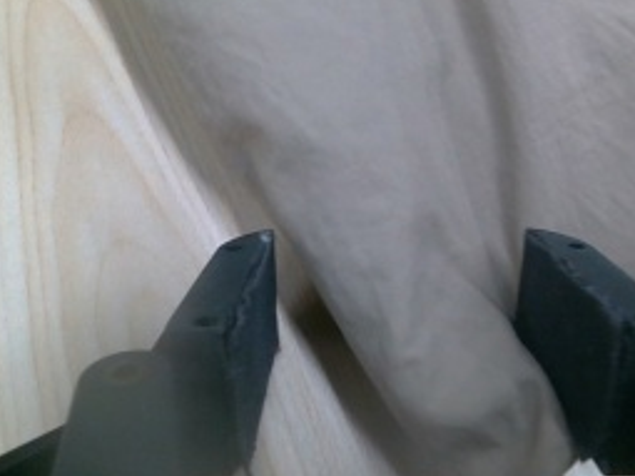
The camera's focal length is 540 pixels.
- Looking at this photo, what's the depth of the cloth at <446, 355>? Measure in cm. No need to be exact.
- Looks like 9 centimeters.
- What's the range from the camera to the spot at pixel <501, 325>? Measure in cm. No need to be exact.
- About 9 centimeters.
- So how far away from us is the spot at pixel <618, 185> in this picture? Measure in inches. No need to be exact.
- It's about 5 inches away.
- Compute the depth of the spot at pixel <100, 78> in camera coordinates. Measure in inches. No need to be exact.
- Maybe 5 inches.
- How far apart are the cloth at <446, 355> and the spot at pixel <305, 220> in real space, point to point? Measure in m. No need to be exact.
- Just about 0.04 meters.
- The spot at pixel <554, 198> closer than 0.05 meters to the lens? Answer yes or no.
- no
